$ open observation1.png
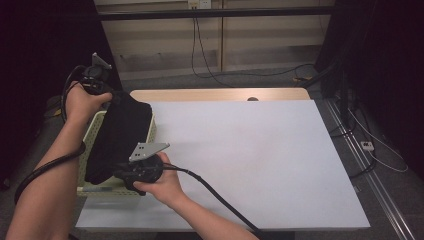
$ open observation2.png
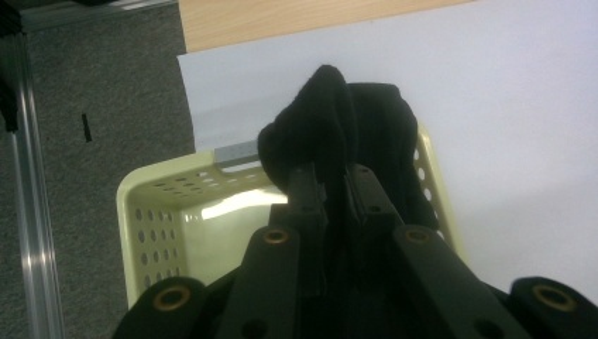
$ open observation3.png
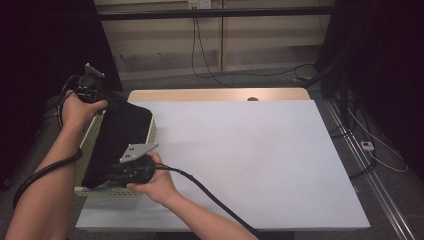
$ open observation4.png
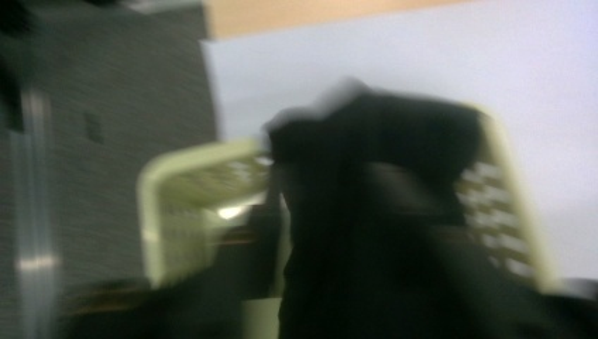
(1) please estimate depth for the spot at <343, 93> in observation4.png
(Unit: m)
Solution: 0.275 m
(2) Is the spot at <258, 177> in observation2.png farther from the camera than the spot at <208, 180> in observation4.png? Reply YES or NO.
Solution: YES
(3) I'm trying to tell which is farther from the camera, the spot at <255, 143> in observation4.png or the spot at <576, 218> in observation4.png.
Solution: the spot at <576, 218> in observation4.png
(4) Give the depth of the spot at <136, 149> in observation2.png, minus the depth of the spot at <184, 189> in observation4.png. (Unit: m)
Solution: 0.826 m
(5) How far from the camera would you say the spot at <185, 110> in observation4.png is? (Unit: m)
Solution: 1.031 m
